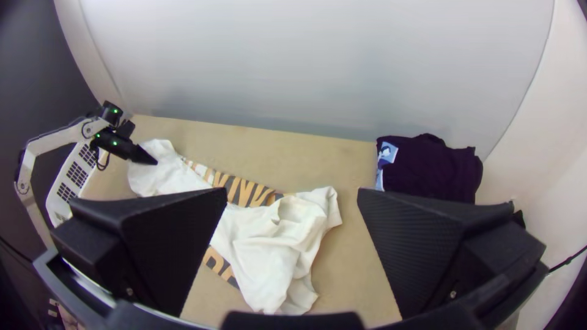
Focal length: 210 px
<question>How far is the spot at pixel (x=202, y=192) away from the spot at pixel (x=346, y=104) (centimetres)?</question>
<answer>about 58.3 centimetres</answer>
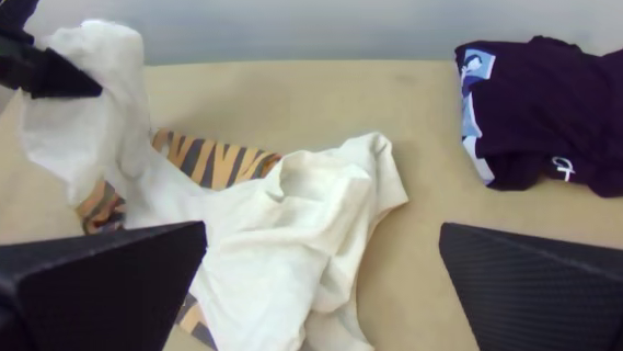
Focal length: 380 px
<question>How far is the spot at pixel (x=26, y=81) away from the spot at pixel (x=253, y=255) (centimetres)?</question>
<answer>about 26.9 centimetres</answer>
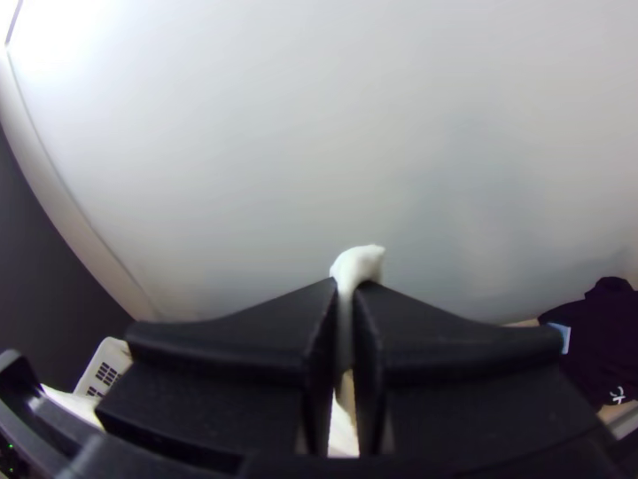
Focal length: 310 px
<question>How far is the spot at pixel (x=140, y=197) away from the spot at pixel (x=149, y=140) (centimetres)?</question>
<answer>about 20.7 centimetres</answer>
